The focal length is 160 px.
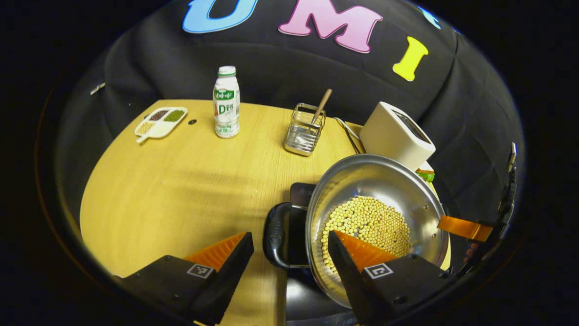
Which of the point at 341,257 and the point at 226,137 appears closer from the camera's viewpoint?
the point at 341,257

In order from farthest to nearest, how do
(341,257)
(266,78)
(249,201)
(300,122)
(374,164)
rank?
(266,78)
(300,122)
(249,201)
(374,164)
(341,257)

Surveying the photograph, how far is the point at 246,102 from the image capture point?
559 millimetres

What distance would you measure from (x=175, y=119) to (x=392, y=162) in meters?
0.573

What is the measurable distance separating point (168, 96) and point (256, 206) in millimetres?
658

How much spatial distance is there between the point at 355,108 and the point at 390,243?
1.929 feet

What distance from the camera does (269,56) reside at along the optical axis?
0.418 m

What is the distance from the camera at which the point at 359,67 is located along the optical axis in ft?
1.470

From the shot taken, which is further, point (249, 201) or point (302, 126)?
point (302, 126)

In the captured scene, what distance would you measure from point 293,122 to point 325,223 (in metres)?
0.244

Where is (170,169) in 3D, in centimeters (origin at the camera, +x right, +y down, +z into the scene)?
(-26.9, 1.6, 28.1)

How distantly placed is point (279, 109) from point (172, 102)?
46.5 cm

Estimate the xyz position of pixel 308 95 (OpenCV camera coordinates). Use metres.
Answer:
(0.074, -0.294, 0.544)

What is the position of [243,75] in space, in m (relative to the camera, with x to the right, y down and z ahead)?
(-0.167, -0.364, 0.474)

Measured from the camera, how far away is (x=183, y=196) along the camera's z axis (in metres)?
0.246

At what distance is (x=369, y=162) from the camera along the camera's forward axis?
0.223 m

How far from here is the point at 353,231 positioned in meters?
0.205

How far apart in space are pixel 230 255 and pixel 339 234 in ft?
0.316

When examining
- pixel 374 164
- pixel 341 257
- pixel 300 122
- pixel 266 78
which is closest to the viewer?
pixel 341 257

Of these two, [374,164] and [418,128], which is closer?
[374,164]

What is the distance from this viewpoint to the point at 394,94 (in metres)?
0.522

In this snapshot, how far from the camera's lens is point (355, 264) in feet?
0.246

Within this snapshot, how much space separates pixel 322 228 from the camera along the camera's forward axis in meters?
0.199
